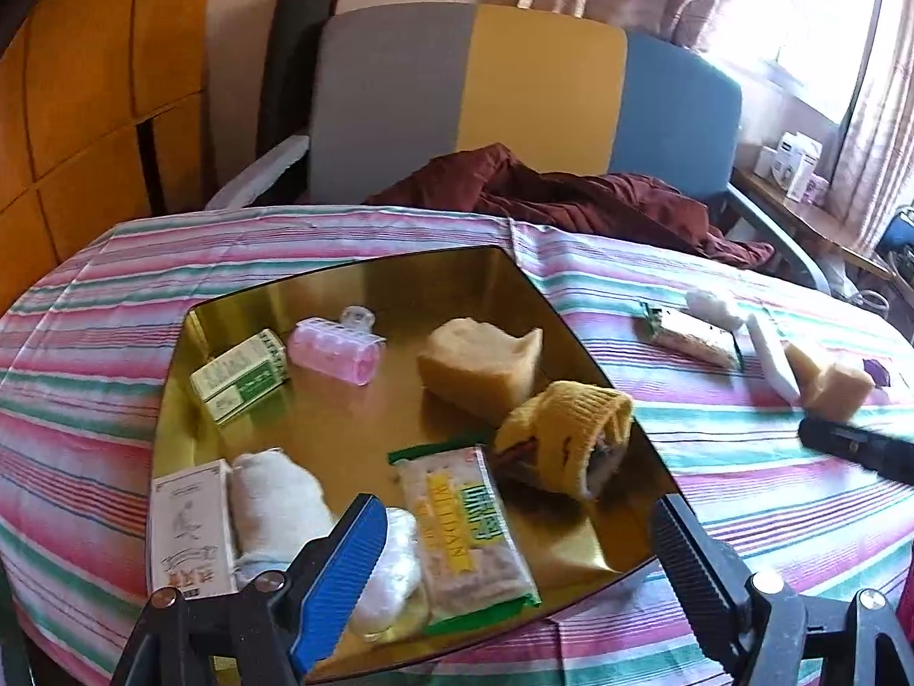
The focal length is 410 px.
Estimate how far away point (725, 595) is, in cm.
7.0
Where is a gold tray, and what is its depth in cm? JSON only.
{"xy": [337, 429], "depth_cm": 25.4}
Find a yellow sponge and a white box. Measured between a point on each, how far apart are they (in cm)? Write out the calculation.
Yellow sponge: at (481, 369), depth ≈ 24.3 cm
White box: at (189, 528), depth ≈ 13.8 cm
Offset across the image ≈ 15.4 cm
Depth offset = 24.3 − 13.8 = 10.5 cm
Straight-line distance = √(offset across the image² + depth offset²) = √(15.4² + 10.5²) = 18.6 cm
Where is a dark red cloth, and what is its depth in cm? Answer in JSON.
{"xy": [632, 207], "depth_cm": 57.8}
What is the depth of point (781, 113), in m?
1.023
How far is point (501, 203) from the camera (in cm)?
57.1
